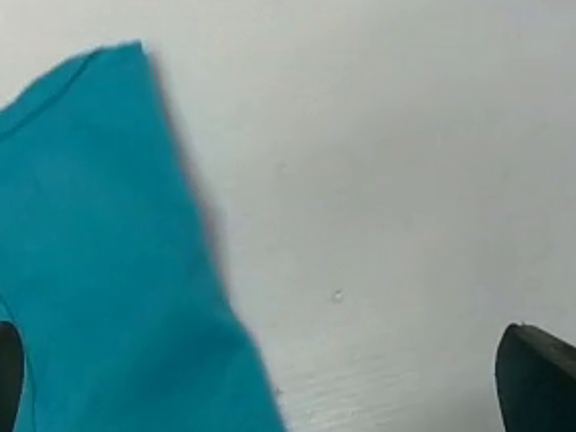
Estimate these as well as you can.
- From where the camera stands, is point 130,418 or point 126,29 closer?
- point 130,418
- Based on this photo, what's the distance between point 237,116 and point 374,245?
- 2.9 inches
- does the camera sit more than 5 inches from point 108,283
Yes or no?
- yes
